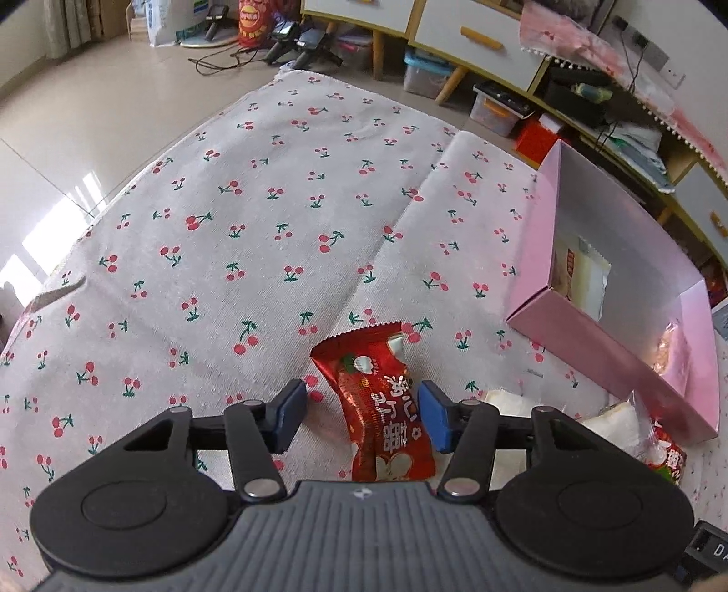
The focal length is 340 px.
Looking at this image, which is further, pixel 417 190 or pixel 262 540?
pixel 417 190

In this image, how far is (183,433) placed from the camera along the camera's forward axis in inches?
2.99

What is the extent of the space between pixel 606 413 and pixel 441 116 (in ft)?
3.219

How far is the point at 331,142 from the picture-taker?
24.9 centimetres

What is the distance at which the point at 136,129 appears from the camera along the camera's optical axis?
2.264 feet

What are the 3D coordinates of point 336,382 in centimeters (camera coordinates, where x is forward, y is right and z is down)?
(14.0, -1.1, 3.0)

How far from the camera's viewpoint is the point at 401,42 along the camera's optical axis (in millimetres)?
813

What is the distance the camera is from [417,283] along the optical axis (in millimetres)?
200

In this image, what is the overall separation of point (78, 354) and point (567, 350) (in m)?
0.293

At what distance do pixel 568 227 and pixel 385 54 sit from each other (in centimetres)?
98.0

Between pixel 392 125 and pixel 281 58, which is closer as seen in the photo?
pixel 392 125

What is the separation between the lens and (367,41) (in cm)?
83.3

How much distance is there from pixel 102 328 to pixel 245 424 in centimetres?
13.4

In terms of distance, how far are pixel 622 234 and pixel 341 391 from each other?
33.0 centimetres

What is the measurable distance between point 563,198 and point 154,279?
1.134ft

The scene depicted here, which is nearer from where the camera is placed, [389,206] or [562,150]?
[389,206]

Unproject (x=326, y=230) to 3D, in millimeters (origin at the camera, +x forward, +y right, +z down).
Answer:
(207, -22, -50)

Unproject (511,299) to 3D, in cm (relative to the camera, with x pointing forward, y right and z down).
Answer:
(20.4, 9.7, -0.7)

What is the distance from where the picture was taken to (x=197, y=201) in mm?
201

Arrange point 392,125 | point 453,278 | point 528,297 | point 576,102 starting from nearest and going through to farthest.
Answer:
point 528,297 → point 453,278 → point 392,125 → point 576,102

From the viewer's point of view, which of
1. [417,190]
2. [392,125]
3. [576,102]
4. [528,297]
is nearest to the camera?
[528,297]

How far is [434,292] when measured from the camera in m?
0.199

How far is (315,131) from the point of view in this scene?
0.252 meters
